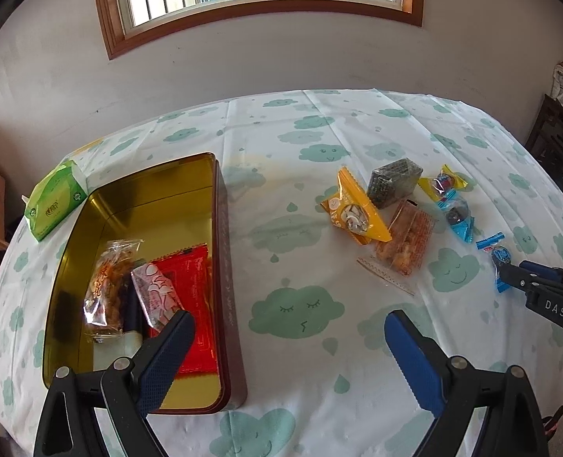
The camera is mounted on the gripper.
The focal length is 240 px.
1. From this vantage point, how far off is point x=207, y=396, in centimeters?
13.8
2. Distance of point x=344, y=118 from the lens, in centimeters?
38.1
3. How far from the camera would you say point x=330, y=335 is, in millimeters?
164
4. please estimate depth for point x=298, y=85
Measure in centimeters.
103.4
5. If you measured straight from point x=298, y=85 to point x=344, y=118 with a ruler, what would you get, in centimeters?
83.1
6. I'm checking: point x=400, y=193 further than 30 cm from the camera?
No
